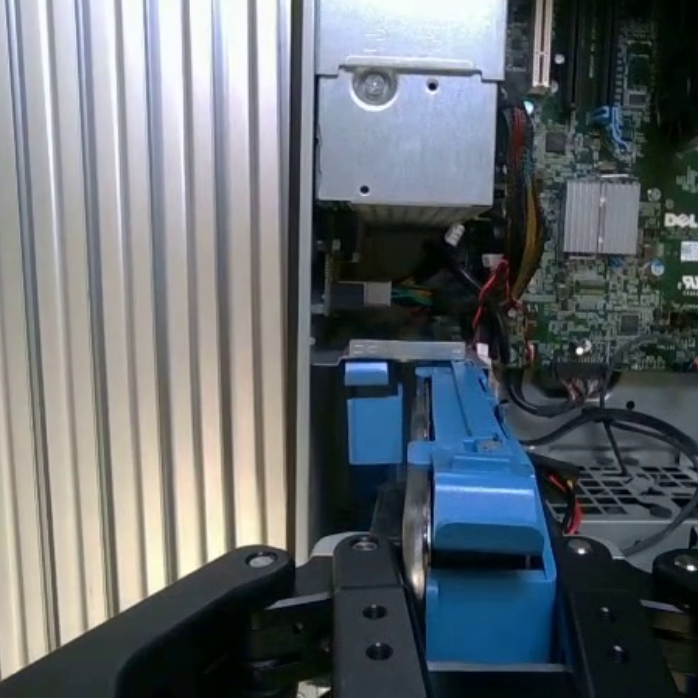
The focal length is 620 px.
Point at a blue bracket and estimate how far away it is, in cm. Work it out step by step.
Location: (487, 608)
Edges: (432, 518), (543, 508)
Span in pixels = sqrt((543 - 432)^2 + (518 - 508)^2) = 111 px
Actual span: about 2.0 cm
Distance from the camera = focal length * actual span / span in pixels = 620 * 2.0 / 111 = 11.2 cm
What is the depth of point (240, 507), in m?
0.403
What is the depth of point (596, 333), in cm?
37.7
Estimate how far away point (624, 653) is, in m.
0.081
